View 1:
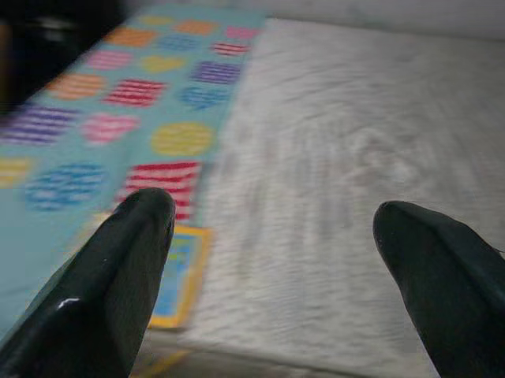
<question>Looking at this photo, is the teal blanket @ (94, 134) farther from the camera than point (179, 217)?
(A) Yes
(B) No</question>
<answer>A</answer>
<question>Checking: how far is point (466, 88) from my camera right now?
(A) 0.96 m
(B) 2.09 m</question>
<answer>A</answer>
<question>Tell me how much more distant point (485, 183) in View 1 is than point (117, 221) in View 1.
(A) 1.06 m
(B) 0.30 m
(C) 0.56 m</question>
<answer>C</answer>
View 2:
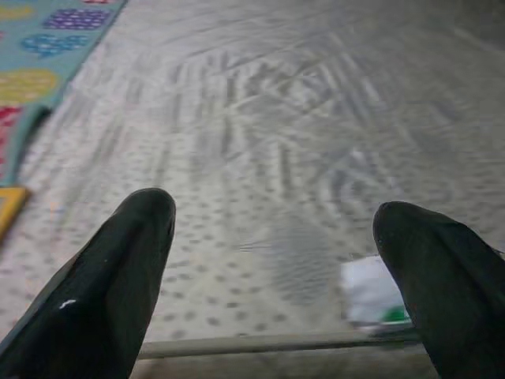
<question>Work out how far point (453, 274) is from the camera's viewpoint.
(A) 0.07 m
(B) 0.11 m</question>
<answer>A</answer>
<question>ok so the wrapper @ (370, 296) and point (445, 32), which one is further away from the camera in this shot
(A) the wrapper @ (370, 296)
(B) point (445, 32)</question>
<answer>B</answer>
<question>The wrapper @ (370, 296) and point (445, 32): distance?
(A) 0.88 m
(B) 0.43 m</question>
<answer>A</answer>
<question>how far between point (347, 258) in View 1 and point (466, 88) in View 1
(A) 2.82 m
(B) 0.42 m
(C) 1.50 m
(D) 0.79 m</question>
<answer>D</answer>
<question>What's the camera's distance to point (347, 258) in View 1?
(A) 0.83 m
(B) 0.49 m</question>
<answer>B</answer>
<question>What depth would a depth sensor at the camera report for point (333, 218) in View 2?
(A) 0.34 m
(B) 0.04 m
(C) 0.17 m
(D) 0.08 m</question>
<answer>A</answer>
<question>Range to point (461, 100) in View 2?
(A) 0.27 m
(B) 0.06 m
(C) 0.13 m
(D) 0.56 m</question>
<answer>D</answer>
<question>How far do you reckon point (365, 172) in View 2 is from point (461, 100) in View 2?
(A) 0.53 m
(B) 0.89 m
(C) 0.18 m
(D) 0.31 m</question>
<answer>D</answer>
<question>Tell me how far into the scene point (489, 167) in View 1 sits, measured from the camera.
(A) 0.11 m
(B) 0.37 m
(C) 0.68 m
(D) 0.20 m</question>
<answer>C</answer>
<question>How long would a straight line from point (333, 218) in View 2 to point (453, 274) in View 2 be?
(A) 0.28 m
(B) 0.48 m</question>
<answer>A</answer>
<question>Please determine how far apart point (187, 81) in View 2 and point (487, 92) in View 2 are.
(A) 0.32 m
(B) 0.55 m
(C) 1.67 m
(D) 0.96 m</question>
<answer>B</answer>
